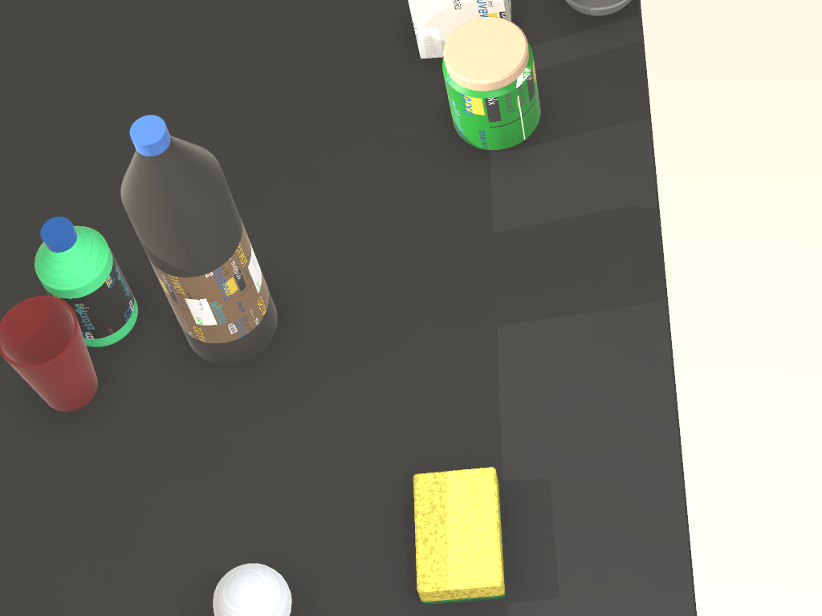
range pixel 665,413 to the sponge at 458,536 - 0.22 meters
lens-to-cup at 42,341 distance - 1.79 meters
range the cup at 42,341 to the bottle at 197,245 - 0.24 meters
